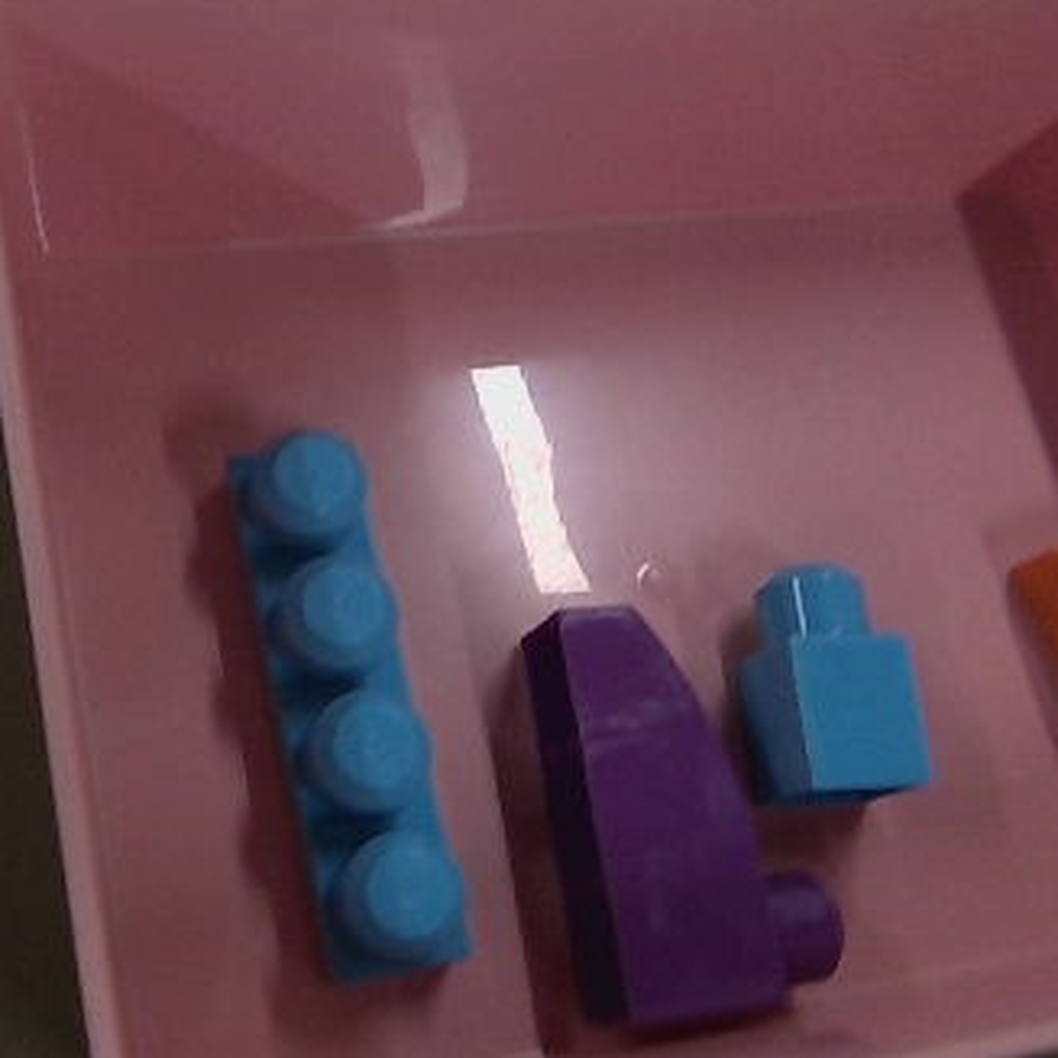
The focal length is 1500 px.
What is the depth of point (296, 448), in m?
0.346
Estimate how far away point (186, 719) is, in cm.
35.8
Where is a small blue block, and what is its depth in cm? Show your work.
Pixel: (354, 745)
Edges: (288, 439), (406, 972)
Span in the image = √((406 − 288)² + (972 − 439)²) = 546 px
Physical span ≈ 12.1 cm
Depth = focal length × physical span / span in the image = 1500 × 12.1 / 546 = 33.2 cm
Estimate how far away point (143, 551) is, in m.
0.370
